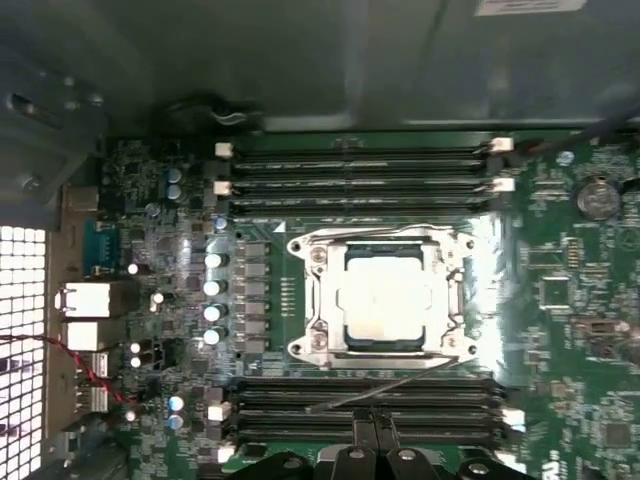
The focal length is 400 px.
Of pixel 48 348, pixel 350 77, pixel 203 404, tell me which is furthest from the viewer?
pixel 203 404

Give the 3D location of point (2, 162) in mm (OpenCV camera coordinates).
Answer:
(-116, -30, 143)

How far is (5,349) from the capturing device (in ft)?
0.552

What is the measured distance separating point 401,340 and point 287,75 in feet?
0.461

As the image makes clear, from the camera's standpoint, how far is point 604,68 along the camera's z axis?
0.498 feet

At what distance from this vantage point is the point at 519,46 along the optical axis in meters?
0.137

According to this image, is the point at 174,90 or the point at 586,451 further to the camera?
the point at 586,451

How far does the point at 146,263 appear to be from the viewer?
0.224m

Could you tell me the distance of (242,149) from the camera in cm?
22.1

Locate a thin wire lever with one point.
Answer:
(370, 393)

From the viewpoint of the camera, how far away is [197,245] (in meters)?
0.222

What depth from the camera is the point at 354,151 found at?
0.218 meters

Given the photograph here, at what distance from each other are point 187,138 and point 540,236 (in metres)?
0.202

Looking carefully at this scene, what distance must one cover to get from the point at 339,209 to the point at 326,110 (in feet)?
0.170

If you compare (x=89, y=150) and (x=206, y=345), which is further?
(x=206, y=345)

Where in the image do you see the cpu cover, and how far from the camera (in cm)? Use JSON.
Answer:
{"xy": [457, 261], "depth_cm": 20.9}

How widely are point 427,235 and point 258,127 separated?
0.357 feet

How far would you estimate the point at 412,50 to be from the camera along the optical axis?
0.141m

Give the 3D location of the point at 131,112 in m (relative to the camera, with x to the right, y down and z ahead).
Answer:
(-0.093, -0.065, 0.195)
